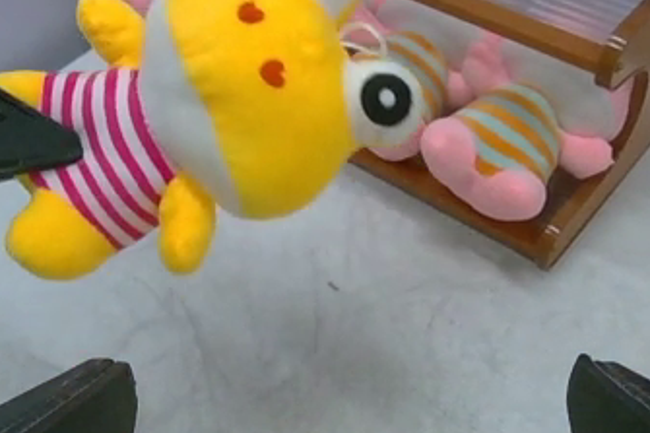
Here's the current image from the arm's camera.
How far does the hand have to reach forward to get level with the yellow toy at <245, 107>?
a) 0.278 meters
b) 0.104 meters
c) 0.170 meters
c
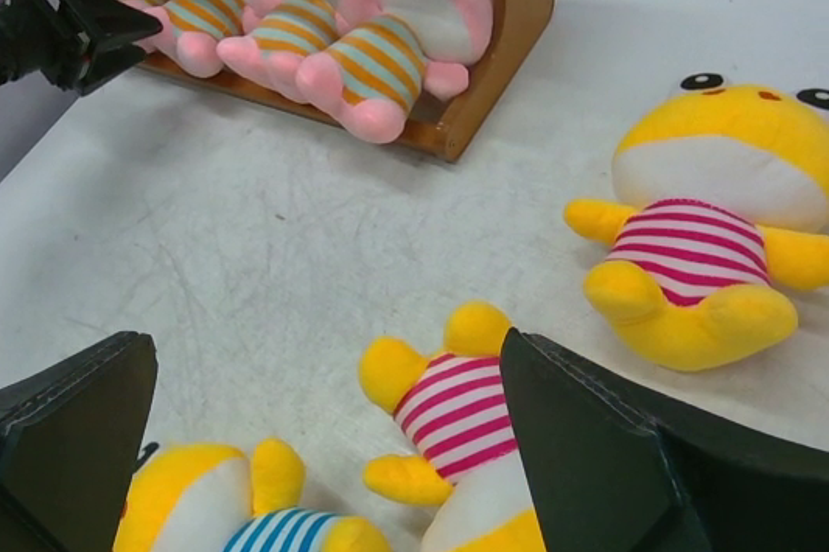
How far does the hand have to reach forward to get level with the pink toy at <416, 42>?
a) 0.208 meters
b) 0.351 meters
b
